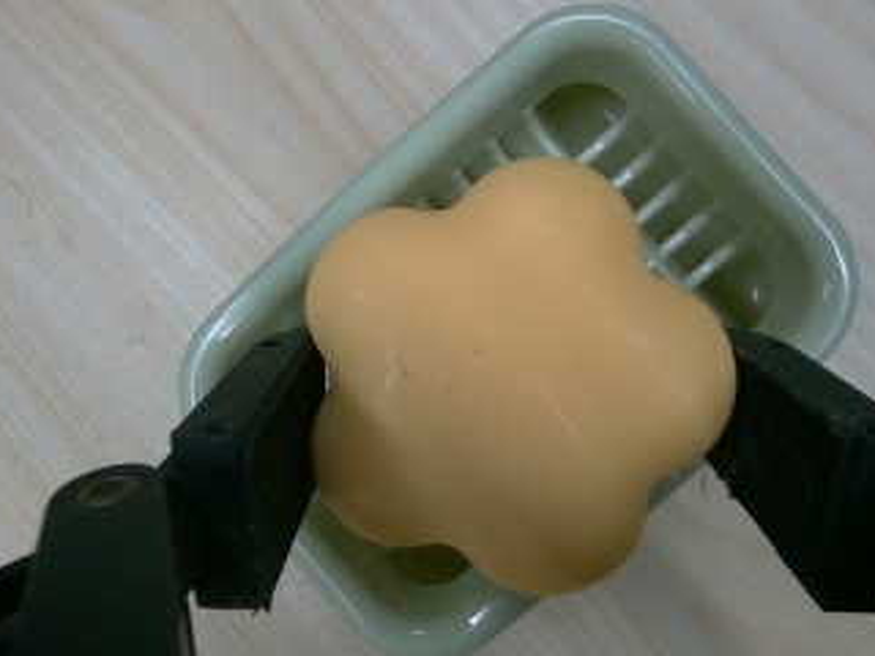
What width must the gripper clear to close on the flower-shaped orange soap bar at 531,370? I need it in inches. Maybe 2.0 inches.
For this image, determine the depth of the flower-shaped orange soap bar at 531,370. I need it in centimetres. The camera is 7.1 centimetres from the flower-shaped orange soap bar at 531,370.
